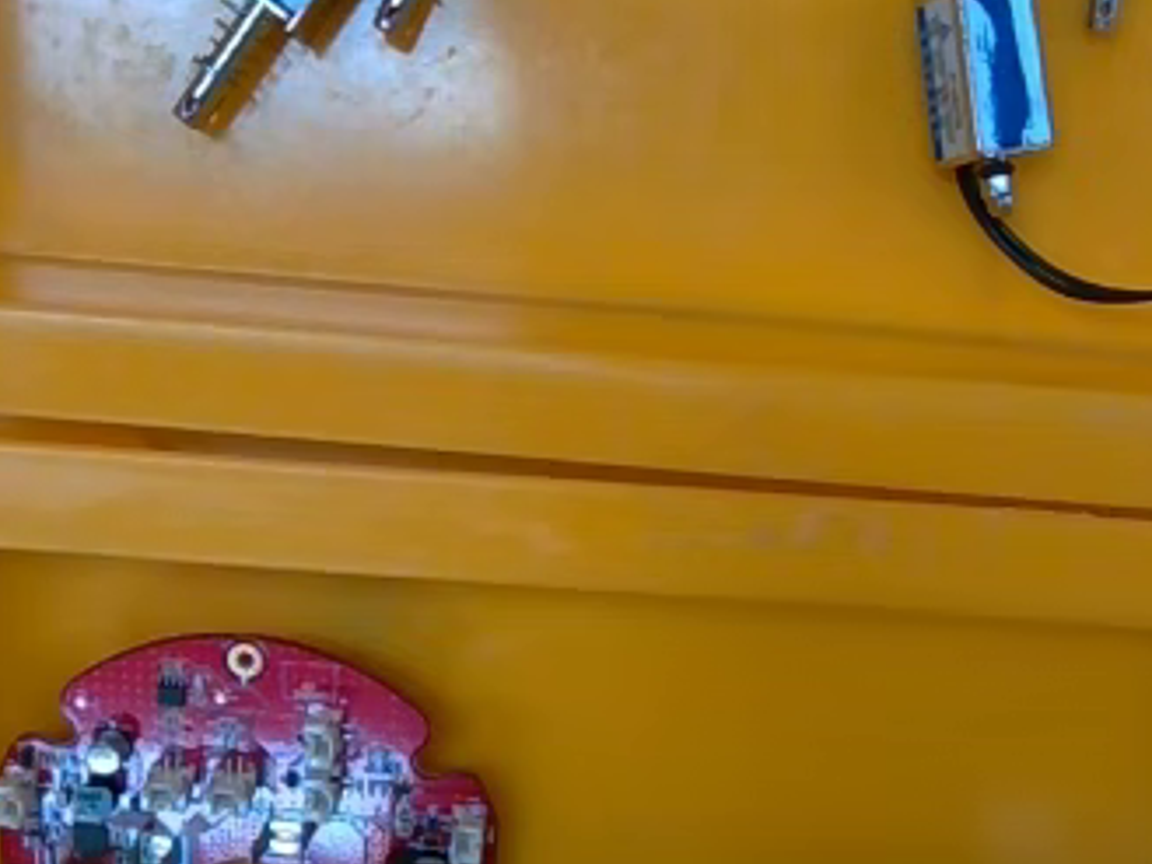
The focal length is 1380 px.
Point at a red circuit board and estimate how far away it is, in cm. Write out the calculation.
Pixel: (316, 774)
Endpoints: (1, 851), (491, 851)
Span in pixels = 491 - 1 = 490 px
Physical span ~ 9.0 cm
Distance from the camera = focal length * physical span / span in pixels = 1380 * 9.0 / 490 = 25.3 cm
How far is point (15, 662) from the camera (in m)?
0.254
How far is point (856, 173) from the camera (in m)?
0.238
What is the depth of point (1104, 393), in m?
0.184
